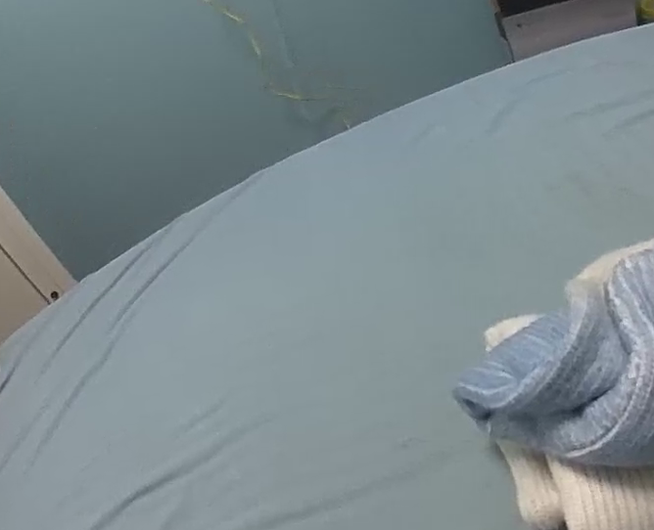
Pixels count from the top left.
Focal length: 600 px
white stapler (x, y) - white stapler not found
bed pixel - x=383, y=323
